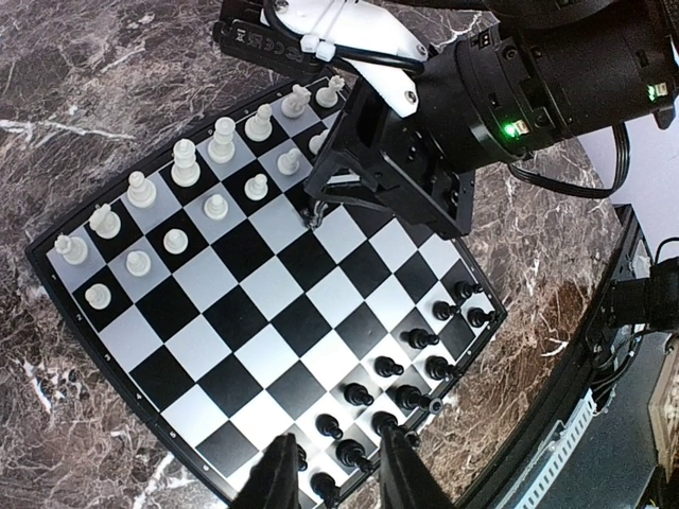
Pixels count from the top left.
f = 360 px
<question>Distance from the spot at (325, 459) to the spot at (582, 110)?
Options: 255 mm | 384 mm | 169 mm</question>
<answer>255 mm</answer>
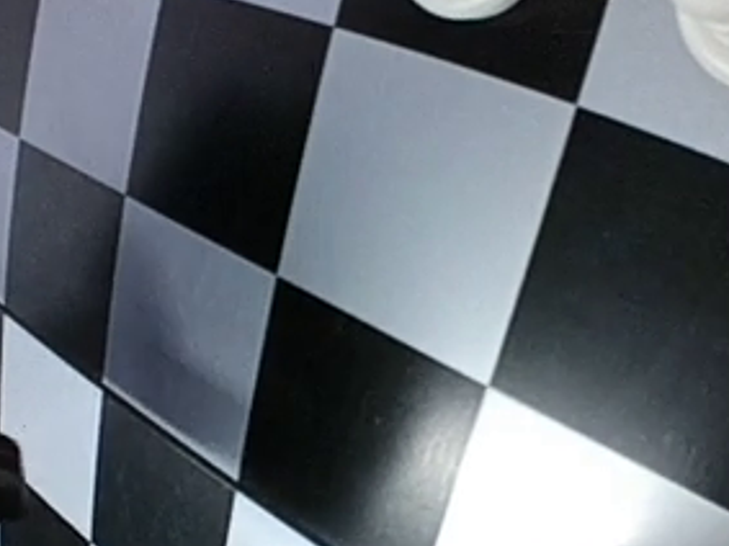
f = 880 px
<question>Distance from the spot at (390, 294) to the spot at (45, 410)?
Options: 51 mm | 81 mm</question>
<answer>81 mm</answer>
